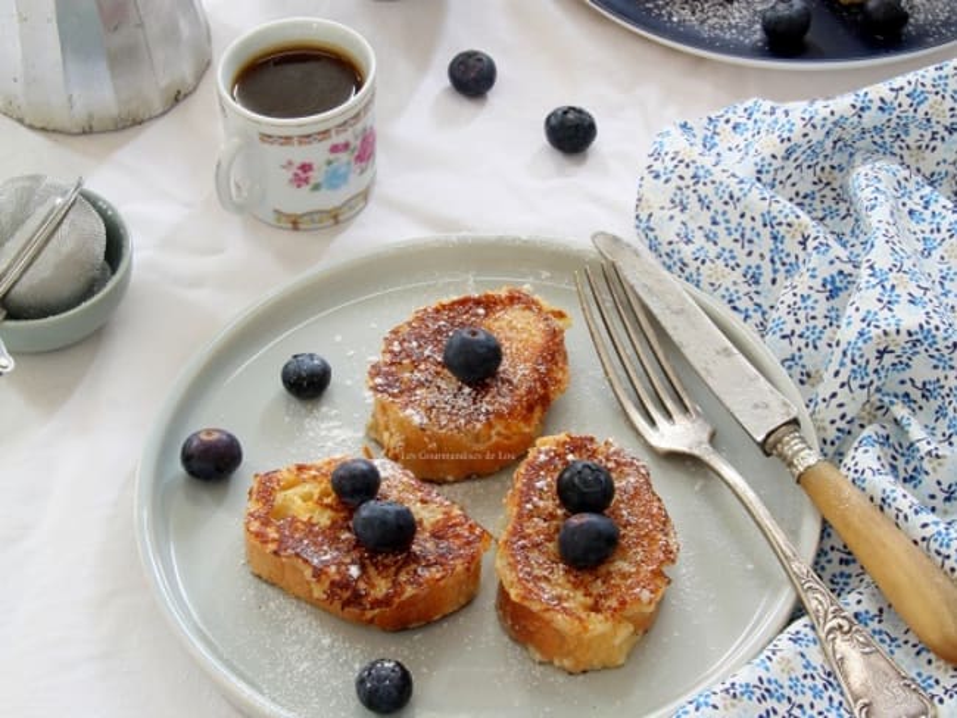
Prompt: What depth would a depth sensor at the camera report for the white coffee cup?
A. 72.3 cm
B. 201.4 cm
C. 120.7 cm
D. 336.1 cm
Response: A

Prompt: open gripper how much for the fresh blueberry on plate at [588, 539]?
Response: 1.8 cm

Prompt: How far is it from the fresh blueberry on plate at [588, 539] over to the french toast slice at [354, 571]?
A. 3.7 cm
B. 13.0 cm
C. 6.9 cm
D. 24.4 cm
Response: C

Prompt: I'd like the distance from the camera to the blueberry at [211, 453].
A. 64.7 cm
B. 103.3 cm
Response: A

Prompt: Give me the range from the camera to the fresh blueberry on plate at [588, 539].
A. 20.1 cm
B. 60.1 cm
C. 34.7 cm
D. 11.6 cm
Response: B

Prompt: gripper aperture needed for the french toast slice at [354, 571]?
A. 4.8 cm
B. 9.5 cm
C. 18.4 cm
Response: A

